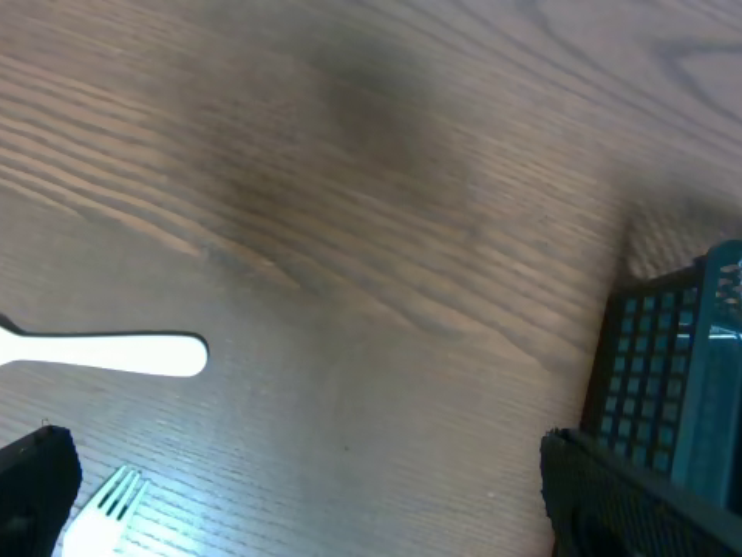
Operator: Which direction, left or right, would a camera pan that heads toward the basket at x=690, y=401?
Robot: right
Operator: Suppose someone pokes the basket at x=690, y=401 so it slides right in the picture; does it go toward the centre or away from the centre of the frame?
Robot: away from the centre
